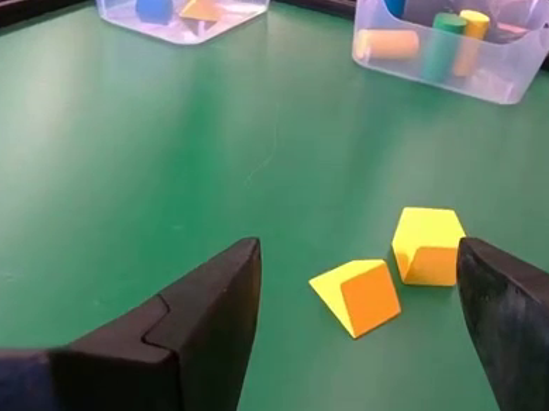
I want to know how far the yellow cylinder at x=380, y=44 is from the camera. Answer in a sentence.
The distance from the camera to the yellow cylinder at x=380, y=44 comes out to 18.1 inches.
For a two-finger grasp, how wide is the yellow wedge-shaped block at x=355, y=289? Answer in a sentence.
In reality, the yellow wedge-shaped block at x=355, y=289 is 1.3 inches wide.
